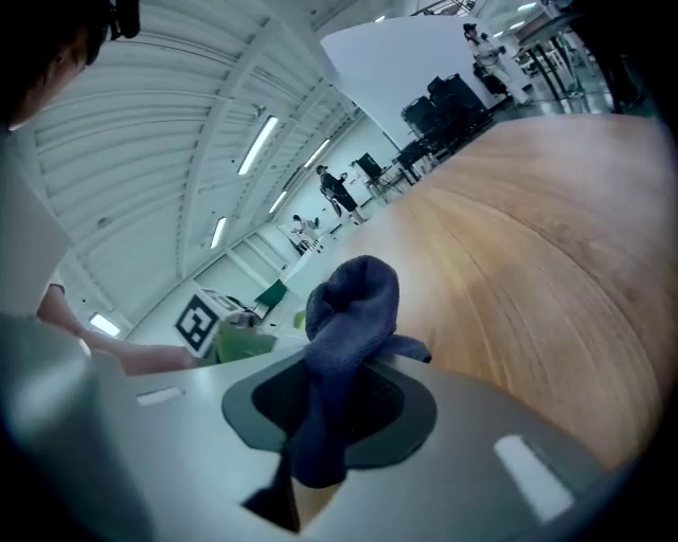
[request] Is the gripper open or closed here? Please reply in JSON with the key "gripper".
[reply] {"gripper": "closed"}
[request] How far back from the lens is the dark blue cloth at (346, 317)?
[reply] Around 0.09 meters.
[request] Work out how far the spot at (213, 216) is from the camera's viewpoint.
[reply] Roughly 3.36 meters.
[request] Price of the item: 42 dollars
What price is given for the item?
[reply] The price given is 42 dollars.
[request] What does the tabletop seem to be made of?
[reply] It seems to be made of wood, or a surface with a wood-grain finish.
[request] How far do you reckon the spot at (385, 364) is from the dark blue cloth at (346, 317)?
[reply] Roughly 0.03 meters.
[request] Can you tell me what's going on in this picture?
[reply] A gripper is holding a dark blue cloth beside a wood-grain table in a large white room, with a few people standing in the background.
